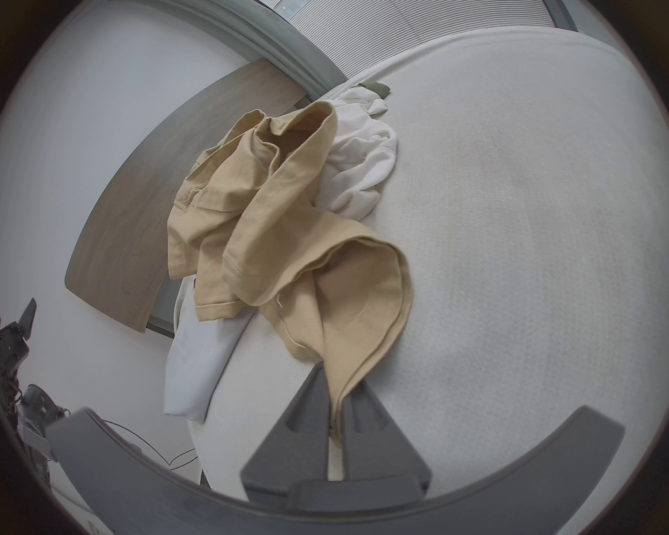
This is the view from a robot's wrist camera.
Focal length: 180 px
What's the distance from my viewpoint to the surface at column 448, row 330, in centimeters? Tell me briefly.
6.1 centimeters.
Depth-wise, how much farther is the surface at column 195, row 331 than the surface at column 474, row 184, in centimeters? Tell me briefly.
Depth difference is 10.8 centimeters.
In terms of distance to the camera, which is greater: the surface at column 180, row 336 or the surface at column 319, row 293? Tell me briefly.
I'd go with the surface at column 180, row 336.
